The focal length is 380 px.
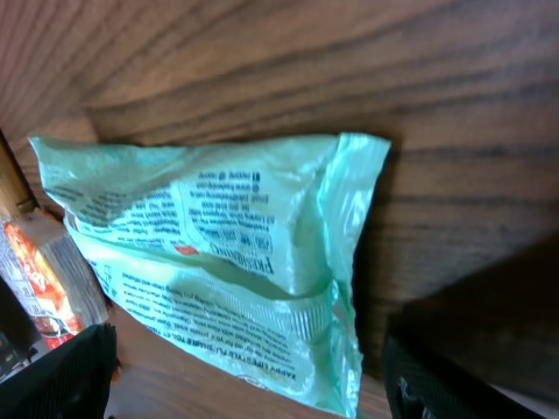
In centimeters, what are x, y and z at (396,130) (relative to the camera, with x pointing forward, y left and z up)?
(7.5, -2.3, 1.5)

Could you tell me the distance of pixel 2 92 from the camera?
196 millimetres

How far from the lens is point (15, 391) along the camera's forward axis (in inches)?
2.28

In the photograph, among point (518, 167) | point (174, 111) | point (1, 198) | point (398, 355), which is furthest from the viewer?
point (1, 198)

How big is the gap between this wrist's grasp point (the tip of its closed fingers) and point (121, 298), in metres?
0.052

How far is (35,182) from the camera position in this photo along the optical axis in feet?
0.767

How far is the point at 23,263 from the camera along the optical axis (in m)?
0.230

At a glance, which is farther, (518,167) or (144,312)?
(144,312)

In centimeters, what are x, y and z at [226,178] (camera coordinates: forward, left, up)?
(8.3, 1.2, 0.7)

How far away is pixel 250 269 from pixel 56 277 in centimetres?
18.1

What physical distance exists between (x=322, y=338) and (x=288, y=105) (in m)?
0.055

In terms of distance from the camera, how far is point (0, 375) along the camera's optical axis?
490 millimetres

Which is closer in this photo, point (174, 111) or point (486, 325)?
point (486, 325)

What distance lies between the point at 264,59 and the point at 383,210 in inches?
1.70

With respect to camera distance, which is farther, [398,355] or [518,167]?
[398,355]

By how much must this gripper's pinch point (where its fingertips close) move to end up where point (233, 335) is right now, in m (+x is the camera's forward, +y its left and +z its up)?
(0.006, 0.005, 0.001)

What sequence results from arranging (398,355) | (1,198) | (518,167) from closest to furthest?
(518,167) → (398,355) → (1,198)

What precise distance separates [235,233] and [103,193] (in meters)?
0.056

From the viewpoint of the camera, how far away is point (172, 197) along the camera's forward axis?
0.304 feet

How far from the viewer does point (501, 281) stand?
0.077 metres

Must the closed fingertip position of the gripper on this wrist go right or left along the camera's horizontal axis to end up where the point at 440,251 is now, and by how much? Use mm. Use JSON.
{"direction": "right", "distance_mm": 41}

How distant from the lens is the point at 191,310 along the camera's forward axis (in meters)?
0.104

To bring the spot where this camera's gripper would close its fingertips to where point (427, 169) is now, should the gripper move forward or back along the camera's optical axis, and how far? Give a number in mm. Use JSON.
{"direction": "back", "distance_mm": 19}

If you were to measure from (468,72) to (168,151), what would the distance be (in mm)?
86

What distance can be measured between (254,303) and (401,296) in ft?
0.116

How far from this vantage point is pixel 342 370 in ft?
0.306

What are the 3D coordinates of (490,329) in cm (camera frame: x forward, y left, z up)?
(8.3, -4.4, -2.5)
